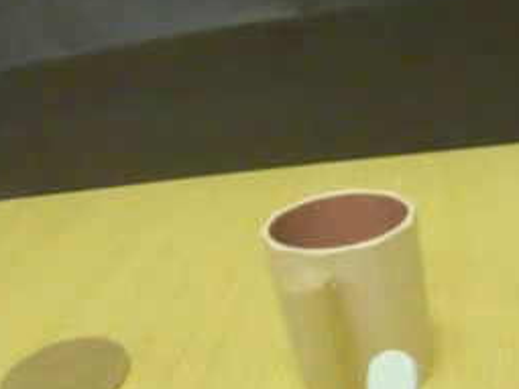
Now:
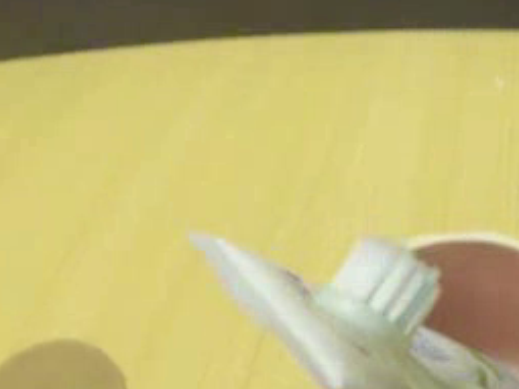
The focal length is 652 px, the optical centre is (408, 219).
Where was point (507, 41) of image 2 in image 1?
[402, 158]
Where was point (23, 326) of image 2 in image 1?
[38, 336]
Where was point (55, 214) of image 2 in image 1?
[62, 277]
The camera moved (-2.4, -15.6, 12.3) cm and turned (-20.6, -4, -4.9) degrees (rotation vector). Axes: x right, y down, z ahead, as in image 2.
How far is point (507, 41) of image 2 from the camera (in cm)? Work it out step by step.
In image 1: (402, 158)
Lens distortion: too large to triangulate
Depth by eye ≈ 53.3 cm
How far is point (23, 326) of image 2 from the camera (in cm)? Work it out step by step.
In image 1: (38, 336)
Lens distortion: too large to triangulate
Depth by eye ≈ 33.4 cm
